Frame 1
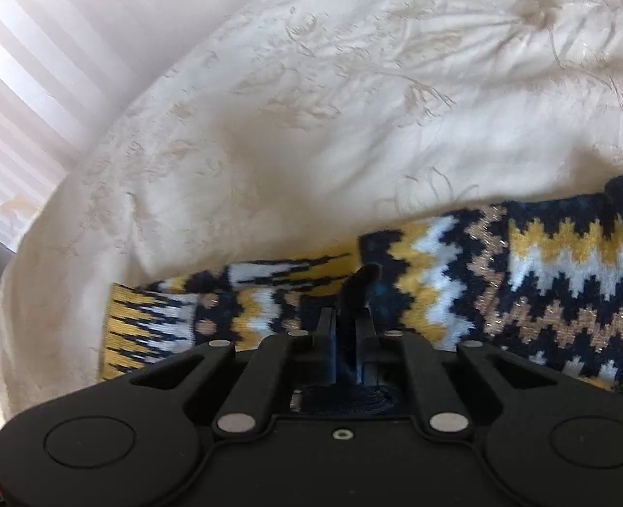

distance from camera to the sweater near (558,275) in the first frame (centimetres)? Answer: about 13.2 cm
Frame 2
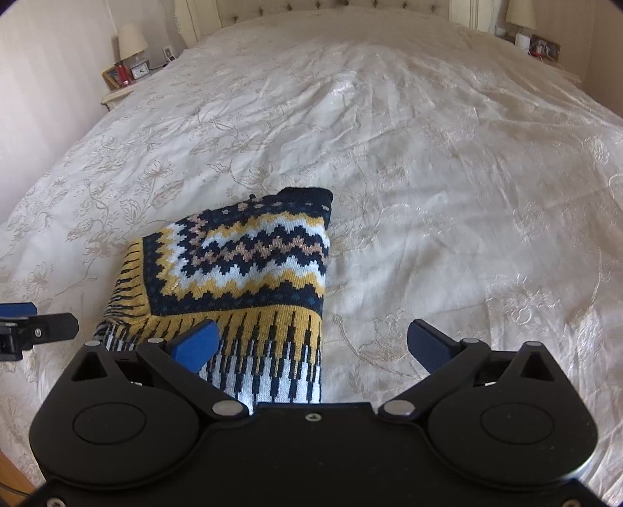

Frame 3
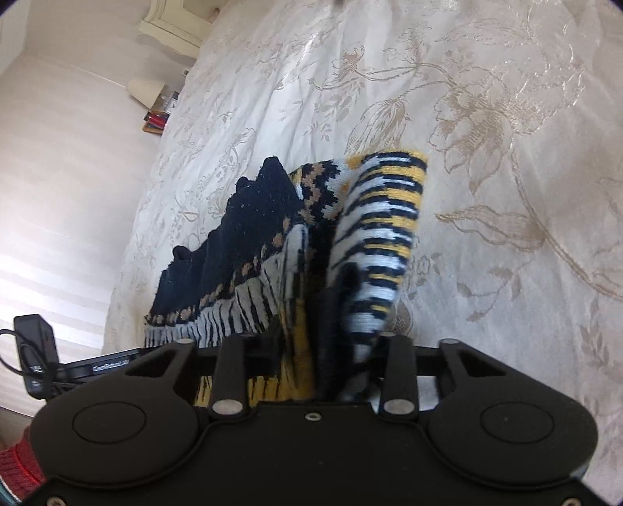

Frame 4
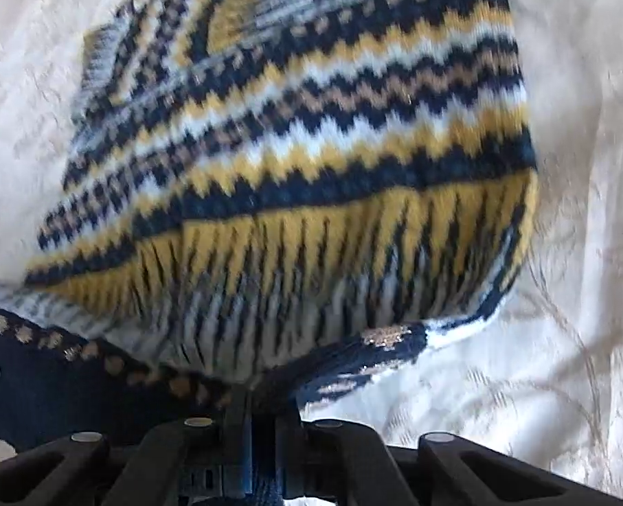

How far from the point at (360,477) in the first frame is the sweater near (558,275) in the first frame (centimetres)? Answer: about 13.5 cm
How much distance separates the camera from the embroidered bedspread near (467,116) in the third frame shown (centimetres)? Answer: about 11.7 cm
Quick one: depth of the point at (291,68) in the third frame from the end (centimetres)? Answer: about 67.6 cm
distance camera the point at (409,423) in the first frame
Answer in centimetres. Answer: about 5.8 cm
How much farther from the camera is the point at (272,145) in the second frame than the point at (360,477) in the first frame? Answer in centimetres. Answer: 36.5 cm
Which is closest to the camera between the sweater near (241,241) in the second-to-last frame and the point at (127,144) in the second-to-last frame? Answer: the sweater near (241,241) in the second-to-last frame
